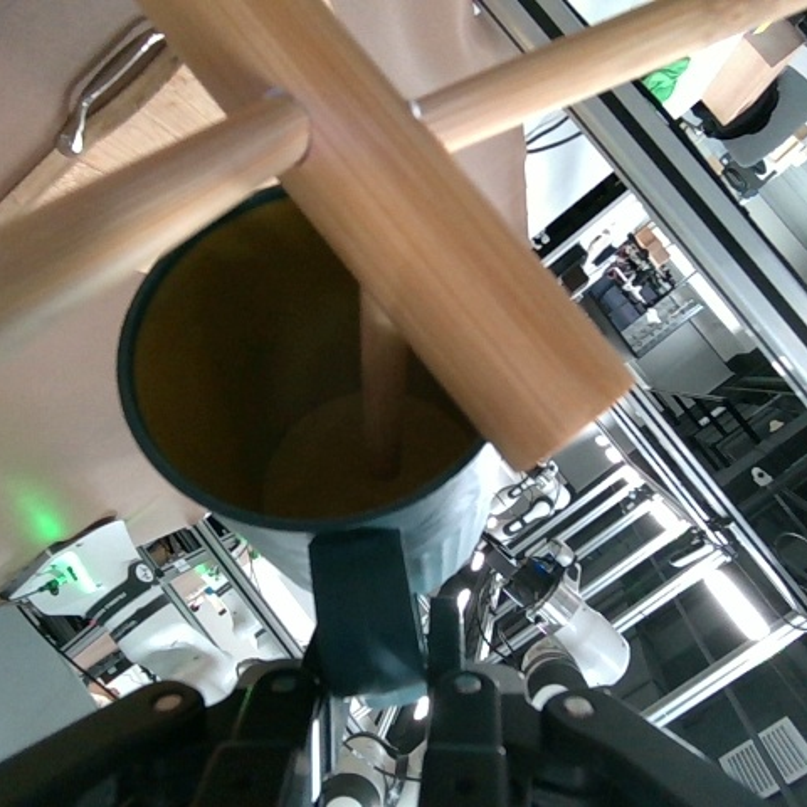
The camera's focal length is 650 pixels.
Before I pick it up, is the handle wider than 3 cm?
=> no
Tell me the distance from the viewpoint to the cup. Measure in cm. Tell me briefly.
=> Close to 16.9 cm.
Depth to the thick pole, please. Measure in cm. Tell me briefly.
=> Roughly 9.6 cm.
Work out how far the handle is from the camera's viewpoint. Measure in cm. Tell me briefly.
=> About 11.7 cm from the camera.
